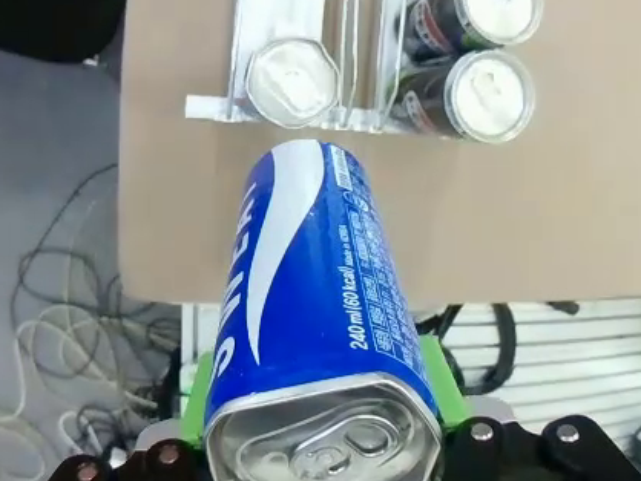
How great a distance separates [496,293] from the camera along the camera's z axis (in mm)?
508

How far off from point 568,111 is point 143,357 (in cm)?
122.1

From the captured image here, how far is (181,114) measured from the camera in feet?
1.396

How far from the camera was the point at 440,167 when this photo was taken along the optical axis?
470 mm

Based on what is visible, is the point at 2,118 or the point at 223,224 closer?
the point at 223,224

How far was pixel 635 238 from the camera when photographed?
1.712ft

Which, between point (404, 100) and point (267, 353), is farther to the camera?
point (404, 100)

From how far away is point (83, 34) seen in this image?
85.2 centimetres

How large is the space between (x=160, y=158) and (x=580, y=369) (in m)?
0.623

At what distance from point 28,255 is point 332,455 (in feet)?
4.551

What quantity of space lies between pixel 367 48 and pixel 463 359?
42.9cm

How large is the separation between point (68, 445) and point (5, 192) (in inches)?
28.79

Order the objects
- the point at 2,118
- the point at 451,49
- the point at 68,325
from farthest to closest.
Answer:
the point at 68,325 > the point at 2,118 > the point at 451,49

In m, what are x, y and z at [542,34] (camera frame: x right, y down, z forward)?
(0.203, -0.183, 0.454)

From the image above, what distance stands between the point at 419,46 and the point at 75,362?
4.265 ft

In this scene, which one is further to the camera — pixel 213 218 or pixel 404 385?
pixel 213 218

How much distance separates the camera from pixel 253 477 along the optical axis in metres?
0.113

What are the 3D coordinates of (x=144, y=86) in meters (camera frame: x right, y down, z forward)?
(-0.139, -0.121, 0.414)

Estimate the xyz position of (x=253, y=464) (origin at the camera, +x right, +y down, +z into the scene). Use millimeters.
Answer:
(-14, 48, 112)

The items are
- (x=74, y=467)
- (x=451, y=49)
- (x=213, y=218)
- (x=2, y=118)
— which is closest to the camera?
(x=74, y=467)

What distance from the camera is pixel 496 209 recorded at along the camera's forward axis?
0.487 metres

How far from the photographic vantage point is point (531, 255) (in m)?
0.504

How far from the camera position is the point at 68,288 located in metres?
1.318
